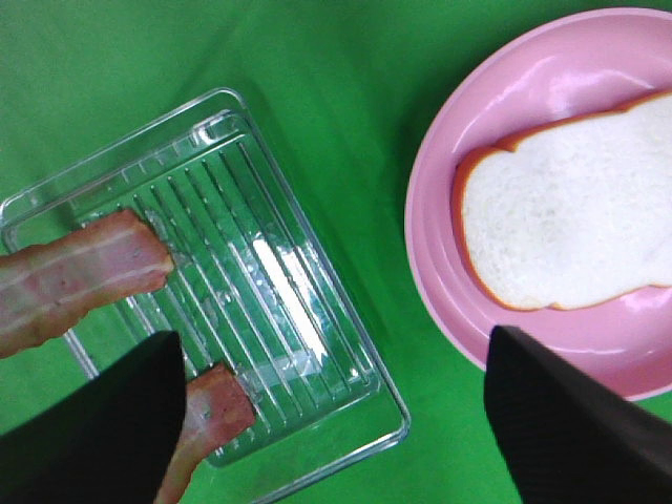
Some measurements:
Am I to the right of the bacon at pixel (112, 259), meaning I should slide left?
yes
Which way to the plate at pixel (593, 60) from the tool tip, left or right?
right
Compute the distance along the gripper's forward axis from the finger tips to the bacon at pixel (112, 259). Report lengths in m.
0.171 m
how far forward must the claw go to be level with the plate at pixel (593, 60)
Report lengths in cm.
18.7 cm
